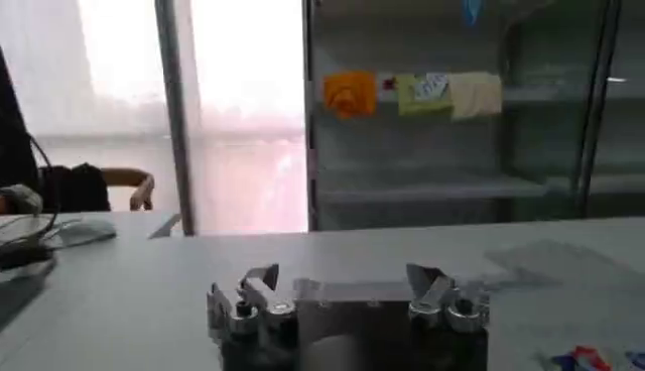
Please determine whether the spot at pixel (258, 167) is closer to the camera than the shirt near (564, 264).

No.

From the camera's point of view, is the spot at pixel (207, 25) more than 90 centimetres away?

Yes.

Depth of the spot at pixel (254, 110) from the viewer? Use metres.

1.715 metres.

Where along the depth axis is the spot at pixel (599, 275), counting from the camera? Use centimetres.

50.6 centimetres.

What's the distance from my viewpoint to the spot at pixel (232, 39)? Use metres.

1.640 metres.

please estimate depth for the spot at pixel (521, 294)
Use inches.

18.2 inches.

